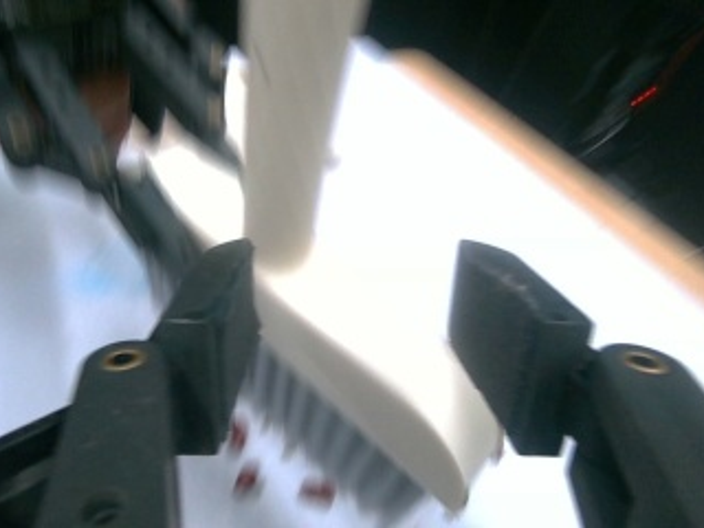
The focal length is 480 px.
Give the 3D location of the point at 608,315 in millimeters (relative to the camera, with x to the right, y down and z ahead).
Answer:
(186, 38, 363)

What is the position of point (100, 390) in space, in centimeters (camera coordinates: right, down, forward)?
(-3.1, 1.6, 5.7)

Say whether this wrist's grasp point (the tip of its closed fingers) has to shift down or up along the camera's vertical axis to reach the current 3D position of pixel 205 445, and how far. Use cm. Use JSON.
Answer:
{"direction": "down", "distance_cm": 2.3}

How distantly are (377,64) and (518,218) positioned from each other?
0.948ft

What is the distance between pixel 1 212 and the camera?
30.2 cm

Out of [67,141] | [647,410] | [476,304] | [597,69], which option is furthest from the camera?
[597,69]

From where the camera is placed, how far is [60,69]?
143 mm

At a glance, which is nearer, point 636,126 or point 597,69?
point 597,69

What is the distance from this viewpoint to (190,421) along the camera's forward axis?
0.241 feet

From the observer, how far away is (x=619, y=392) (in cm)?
6.5

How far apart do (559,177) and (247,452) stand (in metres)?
0.432

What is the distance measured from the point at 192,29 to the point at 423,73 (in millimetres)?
515

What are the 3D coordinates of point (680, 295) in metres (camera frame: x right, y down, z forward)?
(0.261, 0.025, 0.399)

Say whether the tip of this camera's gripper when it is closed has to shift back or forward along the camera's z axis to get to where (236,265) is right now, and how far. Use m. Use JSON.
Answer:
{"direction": "back", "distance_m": 0.029}

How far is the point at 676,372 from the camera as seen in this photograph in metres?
0.068

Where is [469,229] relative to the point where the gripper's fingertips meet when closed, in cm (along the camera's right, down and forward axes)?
(9.5, -3.4, 28.7)

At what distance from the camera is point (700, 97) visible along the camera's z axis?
1.599 m

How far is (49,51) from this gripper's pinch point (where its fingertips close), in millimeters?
126

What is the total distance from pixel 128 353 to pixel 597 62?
70.45 inches

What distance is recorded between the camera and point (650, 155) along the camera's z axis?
1765 mm

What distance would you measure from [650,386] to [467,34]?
5.184ft

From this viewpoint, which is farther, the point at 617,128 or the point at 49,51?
the point at 617,128

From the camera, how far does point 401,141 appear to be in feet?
1.558

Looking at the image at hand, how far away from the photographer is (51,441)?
0.199ft

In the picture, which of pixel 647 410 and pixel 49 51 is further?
pixel 49 51

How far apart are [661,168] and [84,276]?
1938 mm

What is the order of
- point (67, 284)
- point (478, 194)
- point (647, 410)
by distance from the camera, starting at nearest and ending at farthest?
point (647, 410), point (67, 284), point (478, 194)
